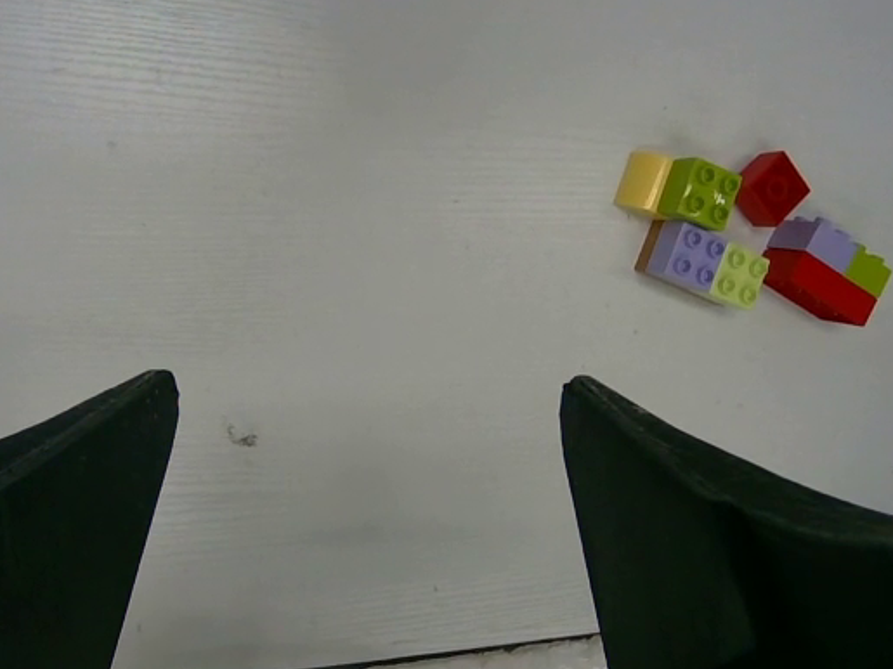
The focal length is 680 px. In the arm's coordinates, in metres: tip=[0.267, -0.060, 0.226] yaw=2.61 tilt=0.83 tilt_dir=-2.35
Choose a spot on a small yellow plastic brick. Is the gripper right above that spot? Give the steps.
Small yellow plastic brick: at (647, 168)
Where the gripper would land: (276, 307)
Gap right in the picture ≈ 0.203 m
Gap up in the picture ≈ 0.075 m
Picture right, in the arm's axes = (cos(yaw), sin(yaw)) = (cos(2.61), sin(2.61)) = (-0.862, 0.507)
Picture up, in the arm's axes = (-sin(yaw), cos(yaw)) = (-0.507, -0.862)
Move = gap right * picture right + gap up * picture up = 0.203 * (-0.862, 0.507) + 0.075 * (-0.507, -0.862) = (-0.213, 0.038) m
Goal = tip + move = (0.267, -0.060) + (-0.213, 0.038) = (0.054, -0.022) m
Length of the move = sqrt((-0.213)^2 + 0.038^2) = 0.216 m
Lined up (within 0.02 m)? 0.216 >= 0.02, so no
